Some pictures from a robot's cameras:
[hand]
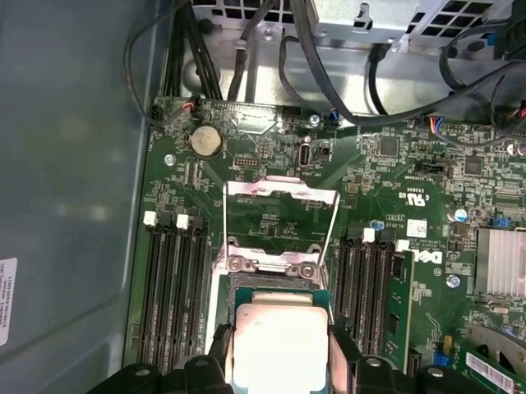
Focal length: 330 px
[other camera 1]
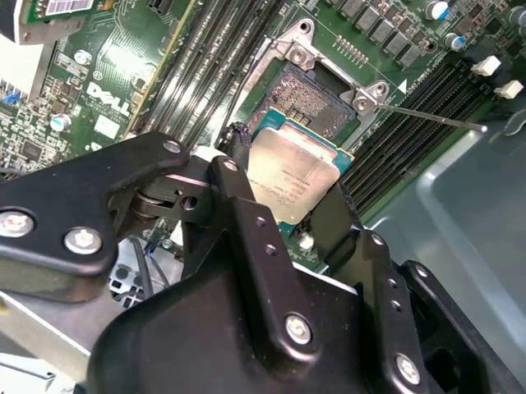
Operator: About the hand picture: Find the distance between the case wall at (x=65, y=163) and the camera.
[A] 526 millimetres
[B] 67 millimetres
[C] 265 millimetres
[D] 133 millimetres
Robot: [D]
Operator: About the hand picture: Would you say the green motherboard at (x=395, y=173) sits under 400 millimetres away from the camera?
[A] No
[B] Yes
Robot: [B]
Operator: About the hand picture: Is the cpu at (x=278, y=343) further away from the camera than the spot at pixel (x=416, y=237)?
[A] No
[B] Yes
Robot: [A]
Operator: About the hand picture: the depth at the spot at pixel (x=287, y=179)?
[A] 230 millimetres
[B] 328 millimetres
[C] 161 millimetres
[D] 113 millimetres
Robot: [C]
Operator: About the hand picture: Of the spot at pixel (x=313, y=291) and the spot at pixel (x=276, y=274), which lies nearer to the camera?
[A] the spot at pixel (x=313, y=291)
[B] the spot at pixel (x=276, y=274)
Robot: [A]
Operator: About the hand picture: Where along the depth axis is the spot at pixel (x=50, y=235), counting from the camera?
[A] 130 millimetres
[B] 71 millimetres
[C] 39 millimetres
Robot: [A]
